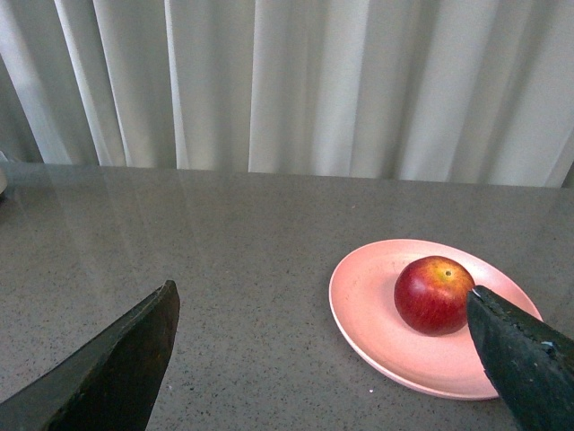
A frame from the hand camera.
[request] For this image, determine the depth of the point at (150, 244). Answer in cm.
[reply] 53.2cm.
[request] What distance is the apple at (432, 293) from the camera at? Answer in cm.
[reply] 34.9cm.
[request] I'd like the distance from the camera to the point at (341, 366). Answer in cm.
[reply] 34.9cm.
